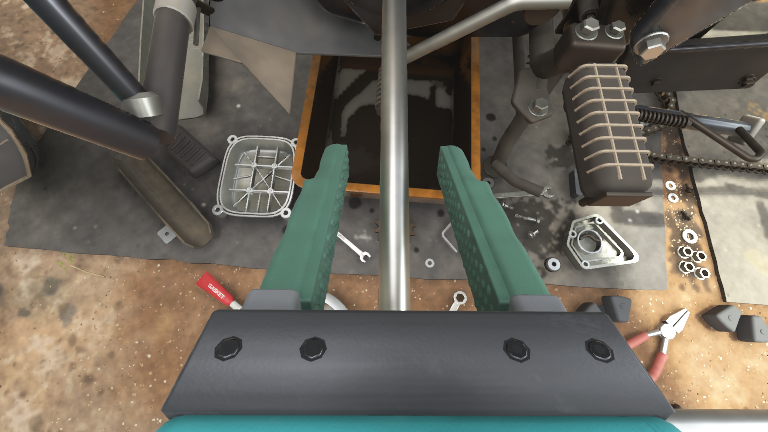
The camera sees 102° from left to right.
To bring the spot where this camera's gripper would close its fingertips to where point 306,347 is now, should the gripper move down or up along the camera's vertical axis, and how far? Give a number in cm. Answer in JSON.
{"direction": "down", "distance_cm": 5.3}

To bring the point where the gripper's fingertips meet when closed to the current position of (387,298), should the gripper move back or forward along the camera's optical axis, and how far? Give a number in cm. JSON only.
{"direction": "back", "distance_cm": 3.0}

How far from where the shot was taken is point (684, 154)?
1.745ft

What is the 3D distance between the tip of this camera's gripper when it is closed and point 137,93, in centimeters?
17.2

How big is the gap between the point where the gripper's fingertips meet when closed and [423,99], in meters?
0.40

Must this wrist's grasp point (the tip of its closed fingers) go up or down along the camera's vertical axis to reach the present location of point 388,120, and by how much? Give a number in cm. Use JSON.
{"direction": "up", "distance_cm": 1.9}

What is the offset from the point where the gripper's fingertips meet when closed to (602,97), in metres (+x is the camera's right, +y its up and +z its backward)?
(0.137, 0.047, -0.039)

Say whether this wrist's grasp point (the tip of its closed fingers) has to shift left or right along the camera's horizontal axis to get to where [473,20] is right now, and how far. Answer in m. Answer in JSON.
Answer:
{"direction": "right", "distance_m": 0.060}

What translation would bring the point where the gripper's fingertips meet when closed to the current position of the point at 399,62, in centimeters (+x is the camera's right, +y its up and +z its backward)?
(0.3, 5.3, -0.3)

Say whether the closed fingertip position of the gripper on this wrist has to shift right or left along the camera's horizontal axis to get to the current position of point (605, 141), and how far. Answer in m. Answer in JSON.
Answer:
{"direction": "right", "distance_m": 0.133}

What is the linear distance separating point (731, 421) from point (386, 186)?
17.0cm

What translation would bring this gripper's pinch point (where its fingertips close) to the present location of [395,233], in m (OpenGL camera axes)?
(0.000, -0.037, 0.023)

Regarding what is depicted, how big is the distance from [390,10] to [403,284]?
0.498ft

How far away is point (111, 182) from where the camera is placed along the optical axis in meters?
0.50

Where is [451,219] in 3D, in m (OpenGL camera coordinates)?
(0.028, -0.001, -0.131)

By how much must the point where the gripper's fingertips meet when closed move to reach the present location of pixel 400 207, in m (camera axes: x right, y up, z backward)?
(0.003, -0.026, 0.019)

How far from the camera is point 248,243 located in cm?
47.0

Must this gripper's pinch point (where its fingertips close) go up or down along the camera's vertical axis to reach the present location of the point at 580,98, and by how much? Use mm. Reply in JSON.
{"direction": "up", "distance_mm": 50}

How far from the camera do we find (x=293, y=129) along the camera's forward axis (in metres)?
0.53
